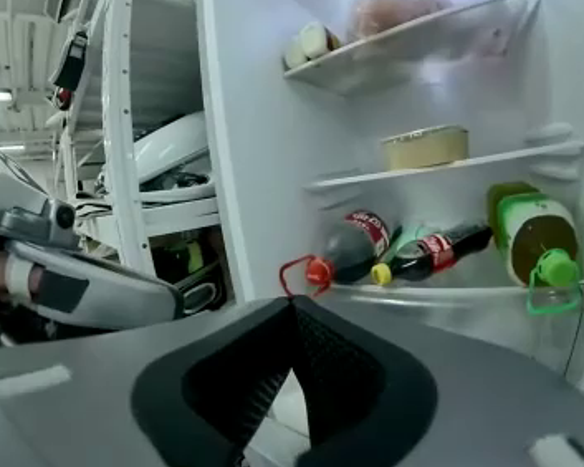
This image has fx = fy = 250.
Question: Would you say the tan lidded container is behind the spot at pixel (310, 90), depth-wise, from the camera's view? Format: JSON
Answer: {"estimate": false}

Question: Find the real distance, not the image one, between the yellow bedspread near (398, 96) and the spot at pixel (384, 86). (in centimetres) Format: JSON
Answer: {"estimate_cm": null}

Question: I want to know how far the spot at pixel (364, 194) is from the camera. (in centimetres) Format: JSON
Answer: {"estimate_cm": 61.8}

